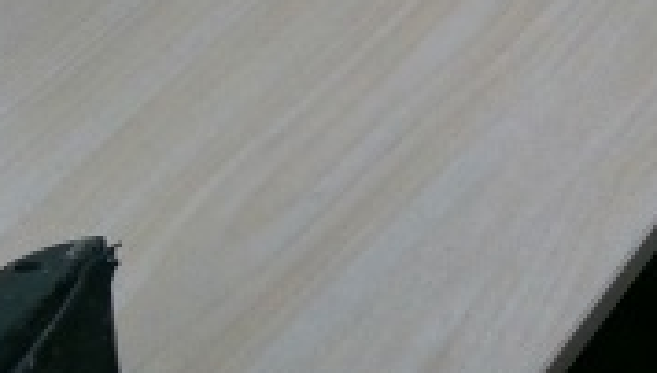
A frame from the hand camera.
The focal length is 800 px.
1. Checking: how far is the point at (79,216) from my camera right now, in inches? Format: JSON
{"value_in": 6.8}
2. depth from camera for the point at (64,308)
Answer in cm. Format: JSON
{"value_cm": 8.2}
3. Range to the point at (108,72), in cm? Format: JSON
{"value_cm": 19.6}
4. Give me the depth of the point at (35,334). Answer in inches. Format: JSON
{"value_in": 3.0}
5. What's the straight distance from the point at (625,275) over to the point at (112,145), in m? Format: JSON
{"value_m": 0.112}
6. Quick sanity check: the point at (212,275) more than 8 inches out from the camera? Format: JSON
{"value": false}
